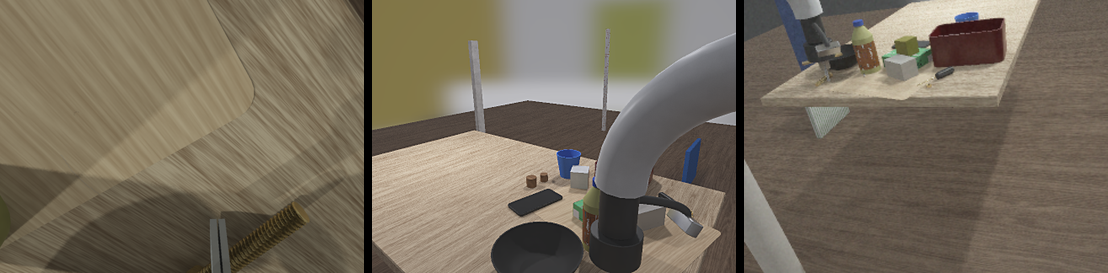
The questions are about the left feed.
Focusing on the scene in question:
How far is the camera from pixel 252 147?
135 millimetres

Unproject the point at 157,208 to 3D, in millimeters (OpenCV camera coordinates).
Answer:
(-12, 36, 153)

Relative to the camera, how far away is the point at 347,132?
13.1 cm

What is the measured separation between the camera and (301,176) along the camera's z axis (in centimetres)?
14.3

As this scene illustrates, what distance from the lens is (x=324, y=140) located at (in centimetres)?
13.3

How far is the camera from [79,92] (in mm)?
122

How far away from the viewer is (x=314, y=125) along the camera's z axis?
5.08 inches

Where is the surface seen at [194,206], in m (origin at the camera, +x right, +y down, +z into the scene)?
(0.006, 0.035, 0.152)

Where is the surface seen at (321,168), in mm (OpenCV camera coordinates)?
(66, 15, 141)

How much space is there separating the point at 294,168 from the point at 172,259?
0.084 m

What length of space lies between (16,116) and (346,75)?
132mm

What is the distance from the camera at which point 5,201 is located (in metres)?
0.149

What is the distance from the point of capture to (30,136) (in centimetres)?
13.1

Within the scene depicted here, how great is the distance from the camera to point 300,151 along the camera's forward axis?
0.136 meters
